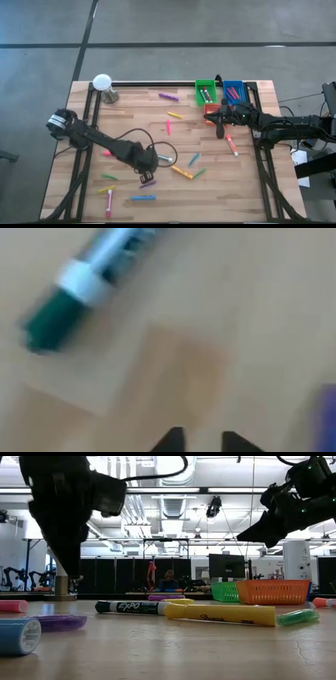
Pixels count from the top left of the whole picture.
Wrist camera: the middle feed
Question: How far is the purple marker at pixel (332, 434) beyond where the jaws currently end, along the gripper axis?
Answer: Approx. 52 mm

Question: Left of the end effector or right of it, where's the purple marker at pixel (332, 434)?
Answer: Right

